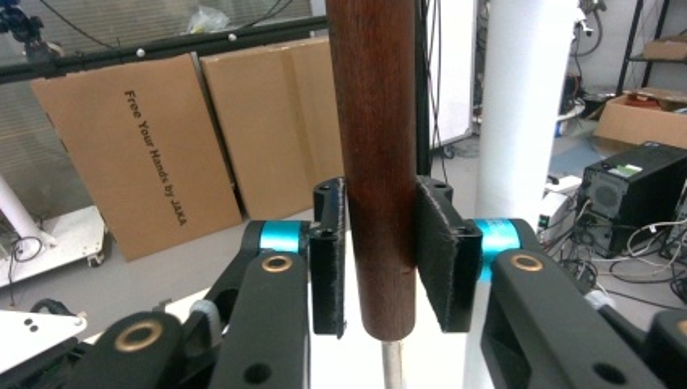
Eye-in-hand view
Operator: Is the point at (592, 271) less than 0.7 metres out from the lens? Reply YES or NO.
Robot: NO
Operator: Out of the point at (336, 205) and the point at (624, 112), which one is the farther away?
Robot: point at (624, 112)
Operator: What is the depth value of the point at (553, 221), in m?
Robot: 1.49
Operator: How much distance separates the camera from the point at (243, 18), in m?
Robot: 2.35
Operator: Is the point at (661, 26) more than 1.1 metres from where the picture was taken? Reply YES or NO.
Robot: YES
Operator: Camera distance of the point at (597, 55), in m?
Robot: 2.79
Operator: how far away is the point at (597, 55) from the point at (553, 221)
In m, please.
Robot: 2.11
